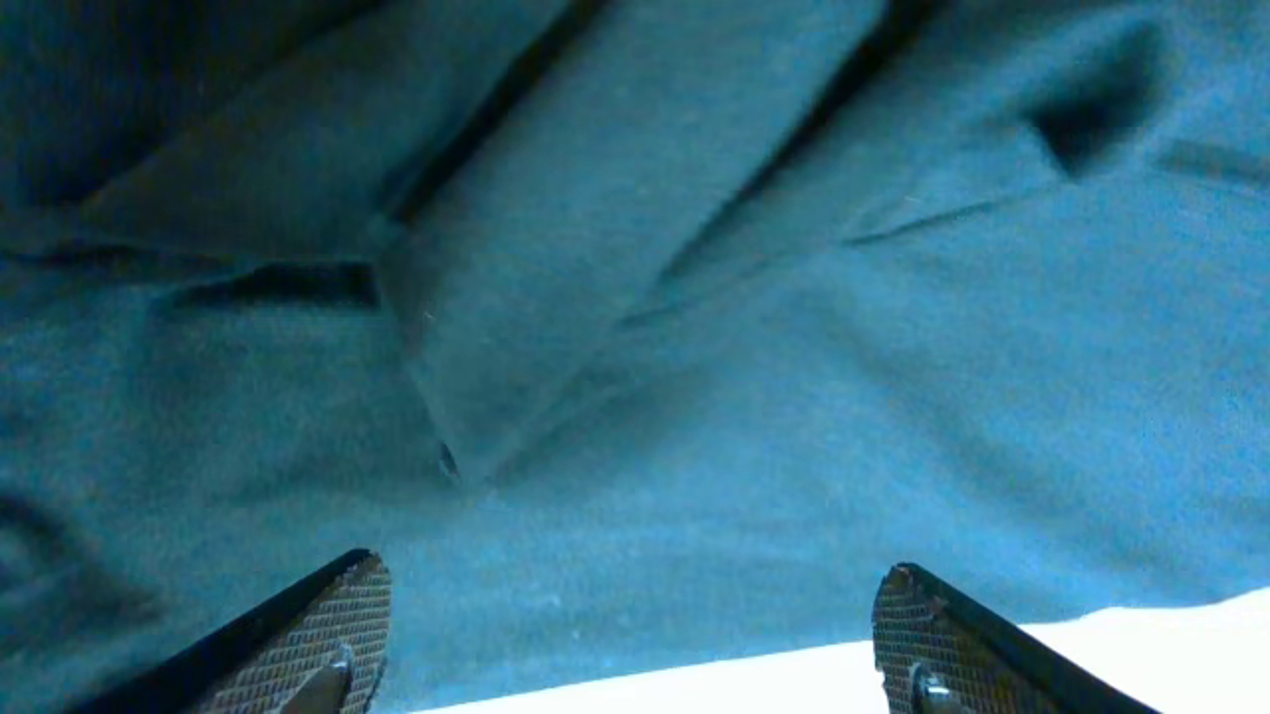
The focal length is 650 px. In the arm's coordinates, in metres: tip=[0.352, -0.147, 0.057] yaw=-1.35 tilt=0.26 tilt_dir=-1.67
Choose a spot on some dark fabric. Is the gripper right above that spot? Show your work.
Dark fabric: at (655, 308)
Where the gripper would land: (572, 382)
Offset right in the picture ≈ 0.018 m
Offset up in the picture ≈ 0.017 m
Picture right, in the arm's axes = (cos(yaw), sin(yaw)) = (cos(-1.35), sin(-1.35)) = (0.219, -0.976)
Picture up, in the arm's axes = (-sin(yaw), cos(yaw)) = (0.976, 0.219)
Move = offset right × picture right + offset up × picture up = 0.018 × (0.219, -0.976) + 0.017 × (0.976, 0.219) = (0.021, -0.014) m
Goal = tip + move = (0.352, -0.147) + (0.021, -0.014) = (0.373, -0.161) m
Distance to move = √(0.021² + (-0.014)²) = 0.025 m
Lined up (within 0.02 m)? 0.025 ≥ 0.02, so no
